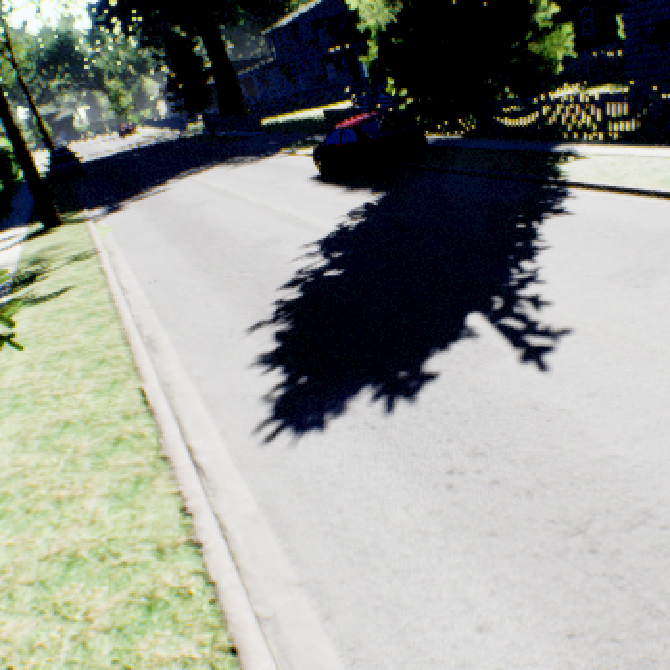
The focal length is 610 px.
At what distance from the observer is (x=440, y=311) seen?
26.7ft

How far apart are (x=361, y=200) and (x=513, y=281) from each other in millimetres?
7965

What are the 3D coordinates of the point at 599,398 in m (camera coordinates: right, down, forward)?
(2.47, 0.58, 5.44)

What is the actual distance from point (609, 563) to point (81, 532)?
4306 mm

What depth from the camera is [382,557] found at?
455 centimetres

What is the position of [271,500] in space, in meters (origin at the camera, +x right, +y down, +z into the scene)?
(-0.50, 1.40, 5.55)

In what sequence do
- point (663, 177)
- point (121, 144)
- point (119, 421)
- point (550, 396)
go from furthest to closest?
point (121, 144), point (663, 177), point (119, 421), point (550, 396)

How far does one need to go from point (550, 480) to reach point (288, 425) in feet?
9.38

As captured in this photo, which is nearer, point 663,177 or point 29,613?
point 29,613

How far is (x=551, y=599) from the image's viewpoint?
3791 millimetres

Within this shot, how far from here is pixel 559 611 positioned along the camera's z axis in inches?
146

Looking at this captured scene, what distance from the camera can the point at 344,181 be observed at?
1885cm

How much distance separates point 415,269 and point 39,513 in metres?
6.07

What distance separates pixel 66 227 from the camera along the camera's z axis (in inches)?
875

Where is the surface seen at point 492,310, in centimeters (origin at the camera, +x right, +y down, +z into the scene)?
(208, -34, 776)

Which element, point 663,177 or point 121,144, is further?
point 121,144

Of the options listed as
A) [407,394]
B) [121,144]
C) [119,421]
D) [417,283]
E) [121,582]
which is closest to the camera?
[121,582]

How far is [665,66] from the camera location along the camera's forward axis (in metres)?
16.4

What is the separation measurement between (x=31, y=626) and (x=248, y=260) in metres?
8.92

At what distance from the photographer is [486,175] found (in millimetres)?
14843

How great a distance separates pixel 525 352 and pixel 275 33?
6968 centimetres

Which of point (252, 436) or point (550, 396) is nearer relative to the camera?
point (550, 396)

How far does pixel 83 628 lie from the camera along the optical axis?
4685mm
